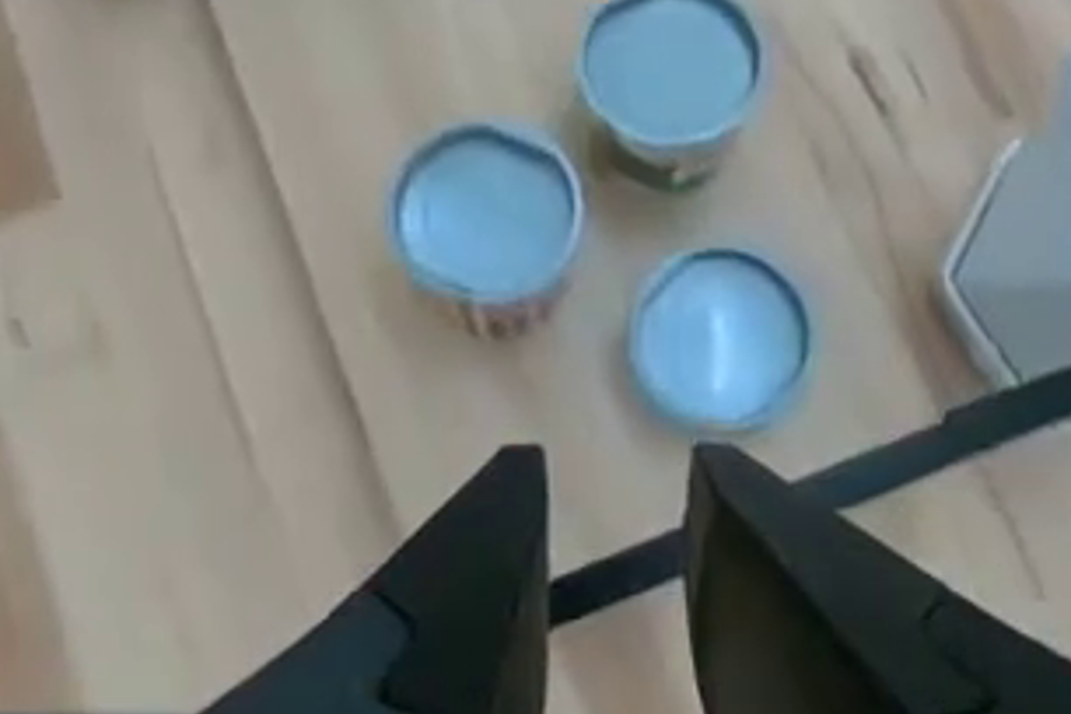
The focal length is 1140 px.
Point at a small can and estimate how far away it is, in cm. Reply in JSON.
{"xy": [484, 208], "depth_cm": 38.9}
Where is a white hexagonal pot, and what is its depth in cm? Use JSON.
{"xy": [1044, 299], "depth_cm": 37.2}
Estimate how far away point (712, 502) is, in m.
0.099
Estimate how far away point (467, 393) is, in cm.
42.8
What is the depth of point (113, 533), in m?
0.463
